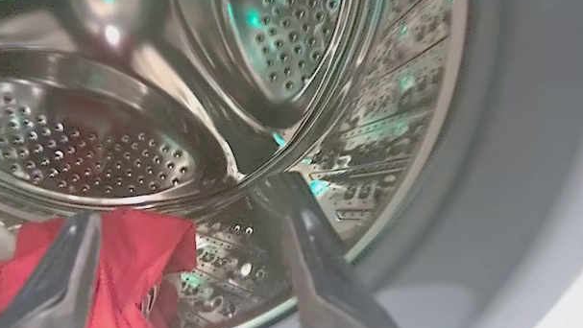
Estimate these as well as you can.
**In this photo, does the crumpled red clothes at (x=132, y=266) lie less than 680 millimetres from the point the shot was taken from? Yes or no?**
Yes.

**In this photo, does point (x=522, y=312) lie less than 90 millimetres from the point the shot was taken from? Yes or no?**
No.

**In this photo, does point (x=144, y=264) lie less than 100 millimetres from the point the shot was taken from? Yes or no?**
No.

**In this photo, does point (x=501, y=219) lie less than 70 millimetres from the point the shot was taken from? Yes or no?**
No.

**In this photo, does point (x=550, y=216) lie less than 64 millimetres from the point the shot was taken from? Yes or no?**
No.

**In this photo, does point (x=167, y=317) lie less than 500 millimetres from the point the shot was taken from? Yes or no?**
Yes.

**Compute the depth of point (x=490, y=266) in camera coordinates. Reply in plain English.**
Around 178 millimetres.

